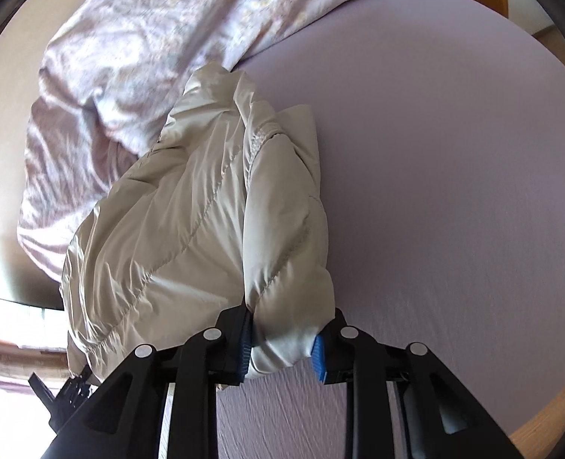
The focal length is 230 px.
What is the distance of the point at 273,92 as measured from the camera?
0.211 meters

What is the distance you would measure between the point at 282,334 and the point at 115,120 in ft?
1.302

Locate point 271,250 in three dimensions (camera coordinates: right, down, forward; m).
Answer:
(-0.005, 0.008, 0.093)

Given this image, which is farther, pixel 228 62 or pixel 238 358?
pixel 228 62

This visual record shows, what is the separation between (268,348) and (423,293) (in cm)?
8.4

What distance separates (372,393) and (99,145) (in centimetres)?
47.9

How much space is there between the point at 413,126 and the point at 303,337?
149mm

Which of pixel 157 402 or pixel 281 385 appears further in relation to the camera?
pixel 281 385

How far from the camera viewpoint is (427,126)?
0.410 ft

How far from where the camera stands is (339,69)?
0.173 meters

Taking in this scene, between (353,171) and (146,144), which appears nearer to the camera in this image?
(353,171)

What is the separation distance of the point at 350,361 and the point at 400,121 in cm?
15.4

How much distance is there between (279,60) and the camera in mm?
221

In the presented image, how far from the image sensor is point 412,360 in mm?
59

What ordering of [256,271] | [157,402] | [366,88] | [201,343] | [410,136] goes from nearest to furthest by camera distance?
[157,402], [201,343], [256,271], [410,136], [366,88]

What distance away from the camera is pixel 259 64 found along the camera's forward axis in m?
0.240

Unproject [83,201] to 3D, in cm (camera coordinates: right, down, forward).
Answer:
(-40.4, -5.9, 33.5)

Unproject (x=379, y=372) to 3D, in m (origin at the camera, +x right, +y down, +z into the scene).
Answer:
(0.030, 0.044, 0.056)

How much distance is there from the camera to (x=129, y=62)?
0.214m

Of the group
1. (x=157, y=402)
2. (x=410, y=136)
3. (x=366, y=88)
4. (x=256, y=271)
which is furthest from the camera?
(x=366, y=88)

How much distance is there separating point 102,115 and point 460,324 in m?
0.501

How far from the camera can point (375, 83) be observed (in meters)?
0.152

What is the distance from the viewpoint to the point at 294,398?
0.345ft
